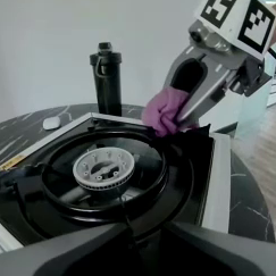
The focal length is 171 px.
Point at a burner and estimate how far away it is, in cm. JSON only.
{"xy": [101, 170], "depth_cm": 18.8}
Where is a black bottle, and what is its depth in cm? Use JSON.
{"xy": [107, 79], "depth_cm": 45.2}
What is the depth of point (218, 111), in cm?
170.6
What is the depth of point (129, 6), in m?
0.80
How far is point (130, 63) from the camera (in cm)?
96.9
